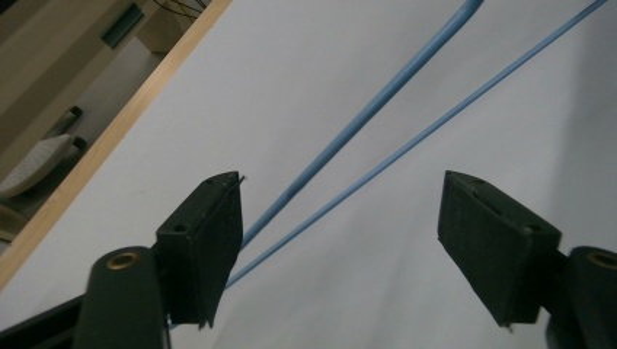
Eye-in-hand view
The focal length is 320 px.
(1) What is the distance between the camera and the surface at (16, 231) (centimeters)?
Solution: 117.0 centimeters
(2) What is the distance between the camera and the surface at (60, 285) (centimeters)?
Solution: 29.4 centimeters
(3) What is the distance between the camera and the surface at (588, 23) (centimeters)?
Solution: 22.7 centimeters
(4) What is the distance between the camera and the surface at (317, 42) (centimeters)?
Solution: 33.7 centimeters
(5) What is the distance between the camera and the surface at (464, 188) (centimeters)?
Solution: 9.2 centimeters
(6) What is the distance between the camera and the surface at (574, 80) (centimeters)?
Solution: 21.0 centimeters
